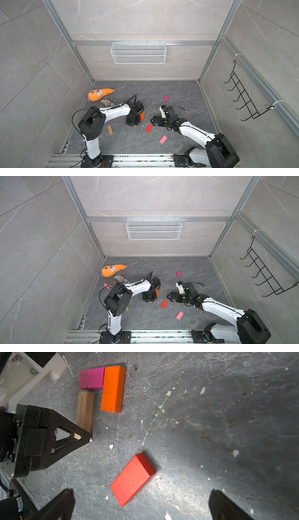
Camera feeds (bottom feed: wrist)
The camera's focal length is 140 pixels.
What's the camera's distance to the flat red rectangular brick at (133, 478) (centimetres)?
17 cm
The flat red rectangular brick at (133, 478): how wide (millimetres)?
31 mm
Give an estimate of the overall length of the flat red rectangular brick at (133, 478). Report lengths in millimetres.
63 mm
